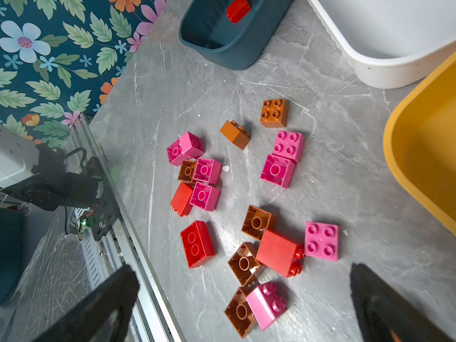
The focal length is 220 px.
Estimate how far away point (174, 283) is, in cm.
31.6
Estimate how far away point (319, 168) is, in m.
0.261
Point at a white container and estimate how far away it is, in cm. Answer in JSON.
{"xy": [398, 14], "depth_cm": 26.3}
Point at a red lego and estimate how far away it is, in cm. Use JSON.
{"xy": [196, 239], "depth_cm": 29.5}
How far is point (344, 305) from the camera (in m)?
0.209
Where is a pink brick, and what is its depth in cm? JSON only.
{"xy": [321, 233], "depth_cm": 22.1}
